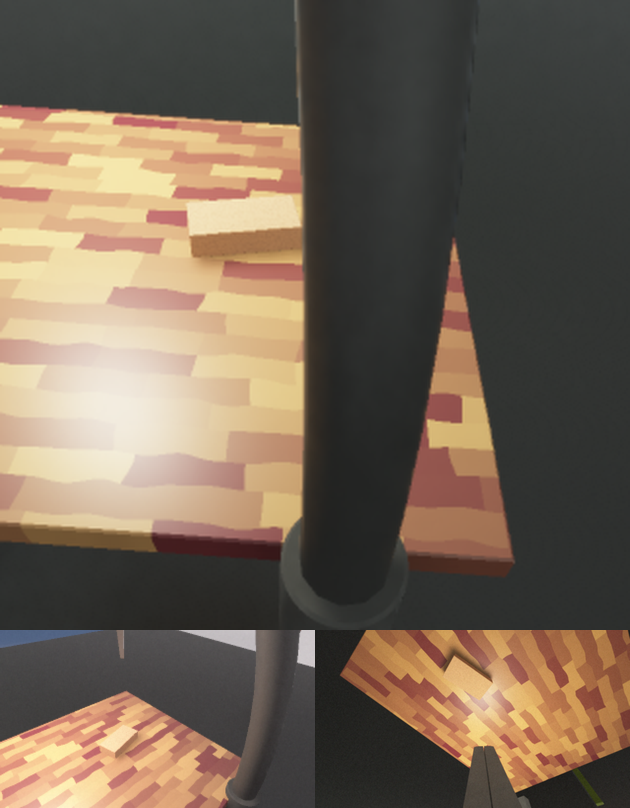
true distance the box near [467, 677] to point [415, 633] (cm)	16.4
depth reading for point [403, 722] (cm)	161.0
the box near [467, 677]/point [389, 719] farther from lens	point [389, 719]
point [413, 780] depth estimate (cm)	225.5
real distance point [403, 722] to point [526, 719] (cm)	151.1
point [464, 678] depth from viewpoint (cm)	36.8
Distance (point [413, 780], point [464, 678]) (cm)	239.6
